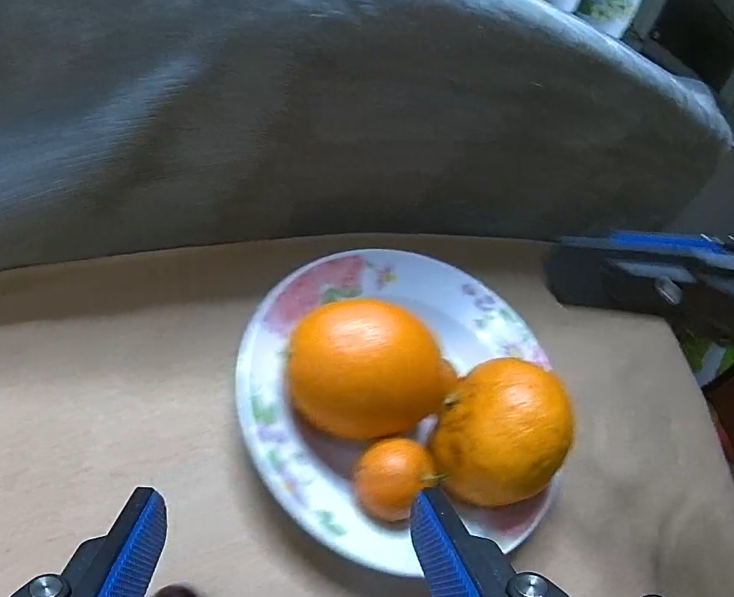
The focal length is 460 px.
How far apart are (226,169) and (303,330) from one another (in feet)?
0.28

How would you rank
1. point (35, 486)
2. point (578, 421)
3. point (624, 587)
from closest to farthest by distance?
point (35, 486) < point (624, 587) < point (578, 421)

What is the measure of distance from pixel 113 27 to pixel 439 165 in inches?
7.59

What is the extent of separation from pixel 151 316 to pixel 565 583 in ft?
0.92

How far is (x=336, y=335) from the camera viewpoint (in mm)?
193

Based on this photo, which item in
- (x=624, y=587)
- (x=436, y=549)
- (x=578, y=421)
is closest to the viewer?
(x=436, y=549)

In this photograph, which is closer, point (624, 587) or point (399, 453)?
point (399, 453)

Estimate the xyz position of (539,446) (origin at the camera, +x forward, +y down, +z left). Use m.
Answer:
(0.181, 0.059, -0.075)

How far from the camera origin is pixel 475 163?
27.9 centimetres

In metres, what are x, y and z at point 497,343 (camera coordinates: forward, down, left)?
(0.275, 0.025, -0.080)

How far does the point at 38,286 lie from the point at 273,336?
14.4 centimetres

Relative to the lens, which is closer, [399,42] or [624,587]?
[399,42]

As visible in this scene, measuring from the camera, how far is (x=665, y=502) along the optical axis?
0.27m

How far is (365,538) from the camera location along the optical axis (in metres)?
0.18

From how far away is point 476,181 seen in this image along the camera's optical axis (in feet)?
0.96

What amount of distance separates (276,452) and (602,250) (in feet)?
0.49

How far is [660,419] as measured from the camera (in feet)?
1.04

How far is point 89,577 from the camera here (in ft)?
0.21

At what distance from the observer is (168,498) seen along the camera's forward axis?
0.18m

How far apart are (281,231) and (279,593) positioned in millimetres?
194

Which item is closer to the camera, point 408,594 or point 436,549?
point 436,549

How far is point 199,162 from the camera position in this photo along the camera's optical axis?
0.659ft

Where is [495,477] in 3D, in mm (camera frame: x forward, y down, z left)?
(183, 74, -57)
